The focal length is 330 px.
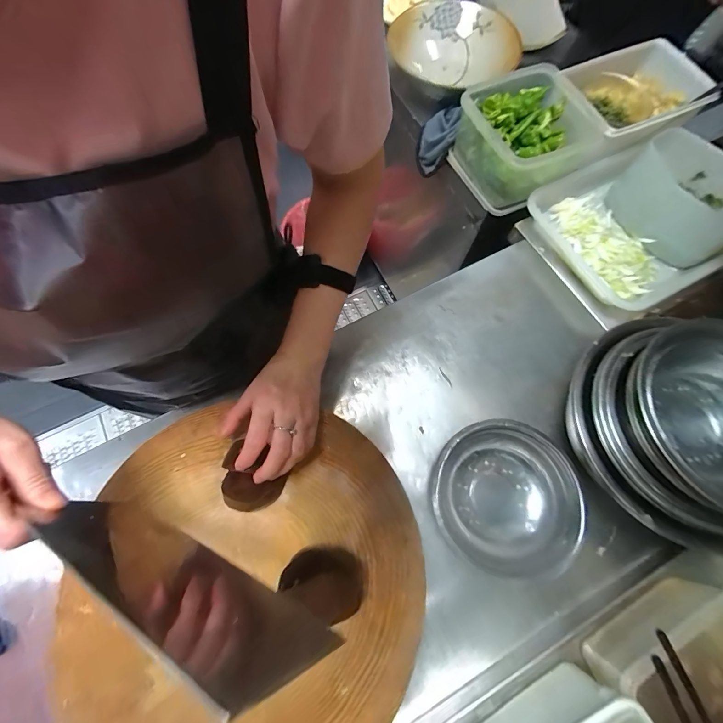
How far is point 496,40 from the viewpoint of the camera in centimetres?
66.6

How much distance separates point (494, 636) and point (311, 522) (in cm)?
27.4

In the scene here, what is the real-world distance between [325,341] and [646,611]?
474mm

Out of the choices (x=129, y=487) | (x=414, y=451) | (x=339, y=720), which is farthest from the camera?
(x=414, y=451)

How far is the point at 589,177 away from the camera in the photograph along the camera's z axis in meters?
0.570

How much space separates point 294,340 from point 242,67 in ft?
0.801

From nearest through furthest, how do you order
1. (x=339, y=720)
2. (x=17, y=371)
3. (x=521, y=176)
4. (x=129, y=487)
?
(x=17, y=371), (x=339, y=720), (x=129, y=487), (x=521, y=176)

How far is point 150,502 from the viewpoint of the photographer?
0.353 metres

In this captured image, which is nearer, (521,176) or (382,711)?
(382,711)

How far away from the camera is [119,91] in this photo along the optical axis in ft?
0.491

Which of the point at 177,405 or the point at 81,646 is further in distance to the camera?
the point at 177,405

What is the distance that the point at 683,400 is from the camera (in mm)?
414

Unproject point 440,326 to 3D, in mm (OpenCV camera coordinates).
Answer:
(128, -56, 539)

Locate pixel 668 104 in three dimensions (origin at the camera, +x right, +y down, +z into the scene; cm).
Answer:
(59.4, -49.7, 64.4)

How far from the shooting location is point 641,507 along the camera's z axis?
1.186 ft

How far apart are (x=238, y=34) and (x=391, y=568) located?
0.416 meters

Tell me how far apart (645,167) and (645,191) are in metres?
0.038

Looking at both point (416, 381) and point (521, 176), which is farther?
point (521, 176)

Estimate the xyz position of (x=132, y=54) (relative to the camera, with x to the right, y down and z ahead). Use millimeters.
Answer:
(-99, -133, 144)

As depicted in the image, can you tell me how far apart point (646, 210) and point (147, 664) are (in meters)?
0.919

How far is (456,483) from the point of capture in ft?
1.510

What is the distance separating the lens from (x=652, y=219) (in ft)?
1.875

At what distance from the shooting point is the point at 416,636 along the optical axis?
0.318 meters
